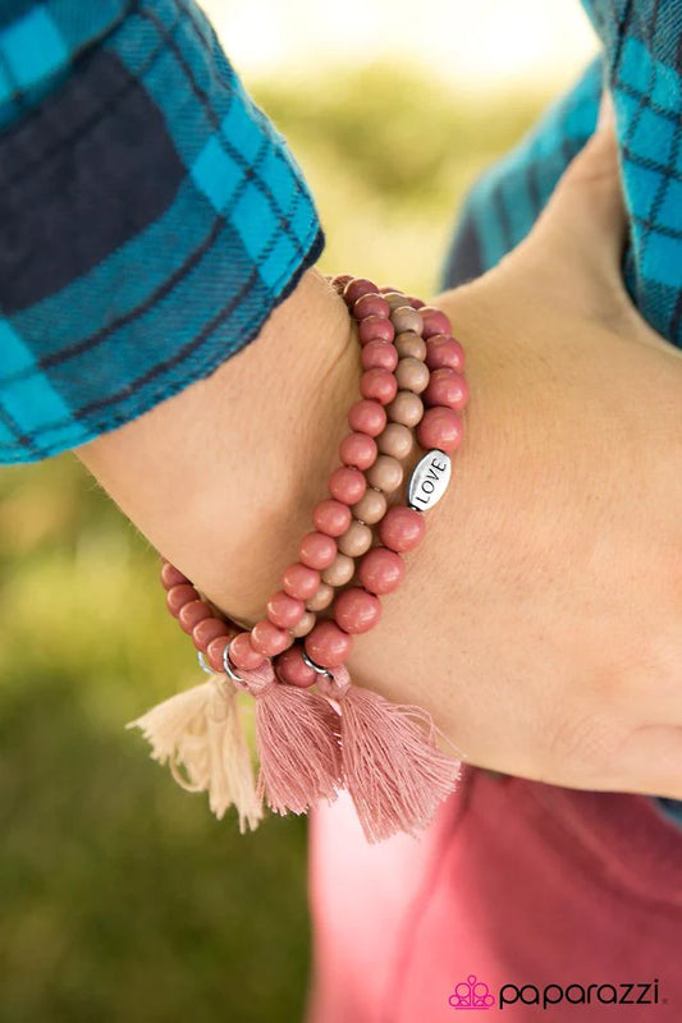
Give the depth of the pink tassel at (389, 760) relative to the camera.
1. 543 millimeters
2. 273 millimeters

2.

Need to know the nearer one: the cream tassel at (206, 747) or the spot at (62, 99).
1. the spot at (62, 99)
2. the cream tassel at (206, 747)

1.

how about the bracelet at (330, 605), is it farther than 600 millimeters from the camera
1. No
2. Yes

1.

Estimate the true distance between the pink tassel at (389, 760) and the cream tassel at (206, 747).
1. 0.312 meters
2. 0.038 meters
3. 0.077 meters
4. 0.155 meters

2.

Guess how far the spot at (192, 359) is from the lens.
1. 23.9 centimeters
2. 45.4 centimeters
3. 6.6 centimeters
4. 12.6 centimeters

1.

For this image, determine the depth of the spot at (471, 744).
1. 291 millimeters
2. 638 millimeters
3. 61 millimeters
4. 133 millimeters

1.

